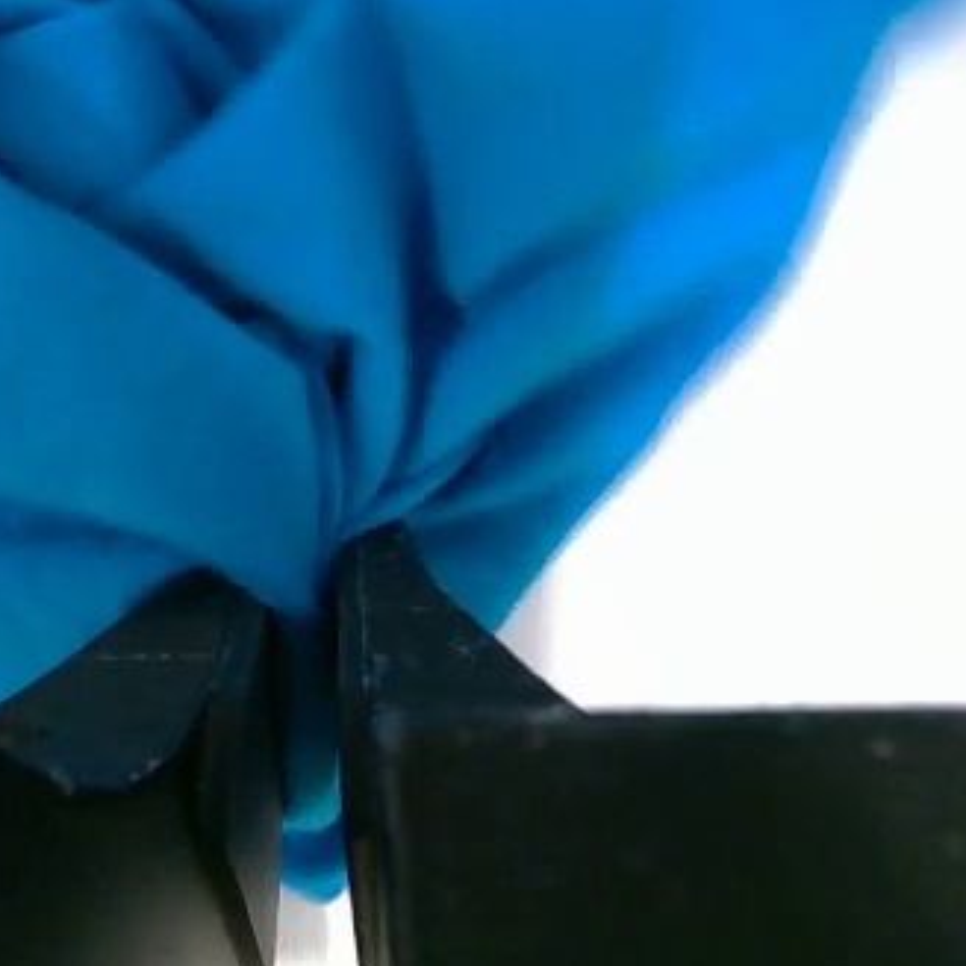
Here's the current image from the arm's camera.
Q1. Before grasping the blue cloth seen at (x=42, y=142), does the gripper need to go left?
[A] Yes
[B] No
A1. A

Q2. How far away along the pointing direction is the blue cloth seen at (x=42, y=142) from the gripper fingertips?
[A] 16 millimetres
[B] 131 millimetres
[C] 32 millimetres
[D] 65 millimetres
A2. A

